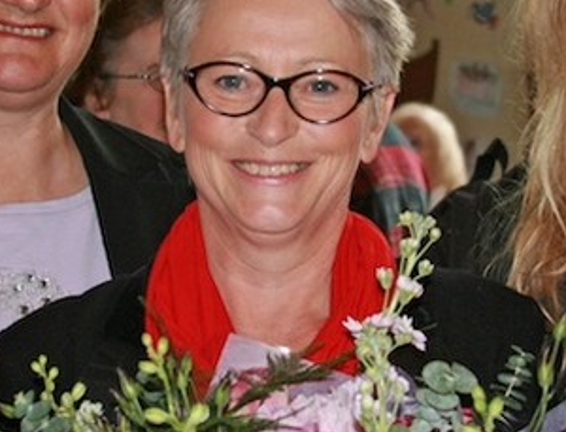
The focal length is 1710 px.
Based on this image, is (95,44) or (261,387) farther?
(95,44)

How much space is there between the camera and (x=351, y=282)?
2.28 m

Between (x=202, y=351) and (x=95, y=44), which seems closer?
(x=202, y=351)

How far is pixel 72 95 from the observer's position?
12.6ft

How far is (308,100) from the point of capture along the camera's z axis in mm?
2153

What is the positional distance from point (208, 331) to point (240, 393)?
2.36ft

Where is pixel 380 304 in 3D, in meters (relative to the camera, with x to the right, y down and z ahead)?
(0.13, 0.12, 2.28)

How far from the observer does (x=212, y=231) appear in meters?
2.29

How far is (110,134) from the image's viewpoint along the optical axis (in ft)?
9.45

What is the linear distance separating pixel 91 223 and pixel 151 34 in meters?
1.06

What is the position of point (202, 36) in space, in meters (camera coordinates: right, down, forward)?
(-0.10, -0.23, 2.21)

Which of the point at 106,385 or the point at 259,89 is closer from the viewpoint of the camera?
the point at 106,385

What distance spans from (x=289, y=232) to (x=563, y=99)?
20.5 inches

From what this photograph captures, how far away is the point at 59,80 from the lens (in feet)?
8.78

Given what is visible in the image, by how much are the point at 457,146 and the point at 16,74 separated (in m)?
4.95

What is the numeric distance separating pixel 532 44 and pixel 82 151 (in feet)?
2.46

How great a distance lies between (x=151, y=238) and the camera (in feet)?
8.79

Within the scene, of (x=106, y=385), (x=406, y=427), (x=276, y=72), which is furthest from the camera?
(x=276, y=72)

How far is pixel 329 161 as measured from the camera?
217cm

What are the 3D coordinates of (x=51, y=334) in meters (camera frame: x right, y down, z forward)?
(-0.30, 0.15, 2.24)

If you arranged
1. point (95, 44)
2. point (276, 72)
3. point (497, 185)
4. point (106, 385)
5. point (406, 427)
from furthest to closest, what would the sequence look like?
1. point (95, 44)
2. point (497, 185)
3. point (276, 72)
4. point (106, 385)
5. point (406, 427)

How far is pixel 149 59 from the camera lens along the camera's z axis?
3680 millimetres

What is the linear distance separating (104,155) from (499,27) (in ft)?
18.3
